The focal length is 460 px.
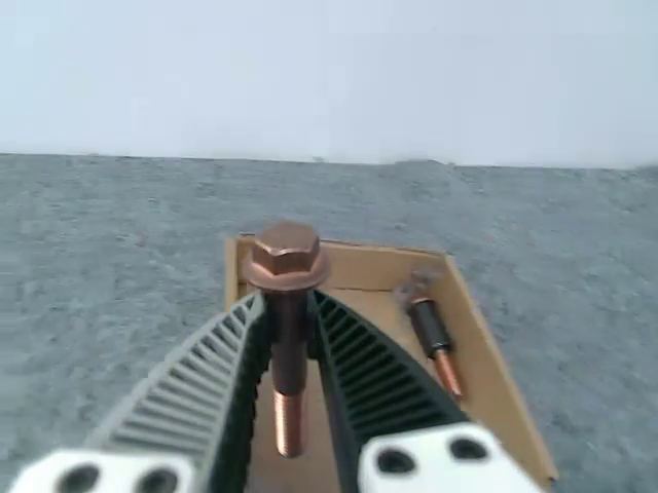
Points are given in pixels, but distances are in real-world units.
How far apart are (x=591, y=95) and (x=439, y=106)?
0.615 ft

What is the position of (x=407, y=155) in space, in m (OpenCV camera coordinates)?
(0.093, -0.111, 0.545)

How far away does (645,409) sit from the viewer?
0.361 meters

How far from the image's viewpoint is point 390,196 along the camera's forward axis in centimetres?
49.5

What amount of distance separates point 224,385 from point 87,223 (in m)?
0.339

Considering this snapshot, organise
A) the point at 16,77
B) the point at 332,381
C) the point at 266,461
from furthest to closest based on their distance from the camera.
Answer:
the point at 16,77, the point at 266,461, the point at 332,381

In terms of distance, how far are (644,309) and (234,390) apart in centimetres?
48.2

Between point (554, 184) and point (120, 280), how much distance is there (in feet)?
1.672

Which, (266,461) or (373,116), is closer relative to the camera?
(266,461)

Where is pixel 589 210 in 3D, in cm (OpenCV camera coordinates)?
(31.3, -4.8, 55.9)

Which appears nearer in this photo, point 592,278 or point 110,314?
point 110,314

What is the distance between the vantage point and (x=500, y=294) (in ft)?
1.392

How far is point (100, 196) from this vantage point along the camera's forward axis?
404mm

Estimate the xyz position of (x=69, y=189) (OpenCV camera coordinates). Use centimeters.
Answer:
(-22.5, -5.3, 40.3)

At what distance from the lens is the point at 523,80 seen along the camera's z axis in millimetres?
506

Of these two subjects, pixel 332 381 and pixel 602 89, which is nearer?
pixel 332 381

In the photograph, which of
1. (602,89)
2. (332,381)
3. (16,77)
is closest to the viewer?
(332,381)

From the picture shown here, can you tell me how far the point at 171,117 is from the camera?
1.457 ft

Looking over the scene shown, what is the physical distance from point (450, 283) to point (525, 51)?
0.281m

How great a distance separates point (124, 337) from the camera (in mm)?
310

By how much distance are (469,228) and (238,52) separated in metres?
0.284

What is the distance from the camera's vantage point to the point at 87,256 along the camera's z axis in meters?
0.354

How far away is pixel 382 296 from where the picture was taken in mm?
387
